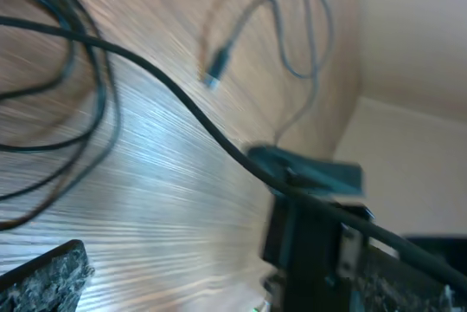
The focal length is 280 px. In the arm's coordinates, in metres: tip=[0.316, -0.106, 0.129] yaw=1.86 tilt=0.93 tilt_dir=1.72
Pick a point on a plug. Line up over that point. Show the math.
Plug: pixel (216, 69)
Spot straight below the gripper: (32, 132)
Offset right in the picture: about 0.174 m
Offset up in the picture: about 0.000 m
Picture right, in the arm's axes = (cos(yaw), sin(yaw)) = (cos(1.86), sin(1.86)) = (-0.285, 0.958)
Picture up, in the arm's axes = (-sin(yaw), cos(yaw)) = (-0.958, -0.285)
Move = offset right * picture right + offset up * picture up = 0.174 * (-0.285, 0.958) + 0.000 * (-0.958, -0.285) = (-0.050, 0.167) m
Target = tip + move = (0.316, -0.106) + (-0.050, 0.167) = (0.266, 0.061) m
Distance to move = sqrt((-0.050)^2 + 0.167^2) = 0.174 m
Already lined up (within 0.02 m)? 0.174 >= 0.02, so no
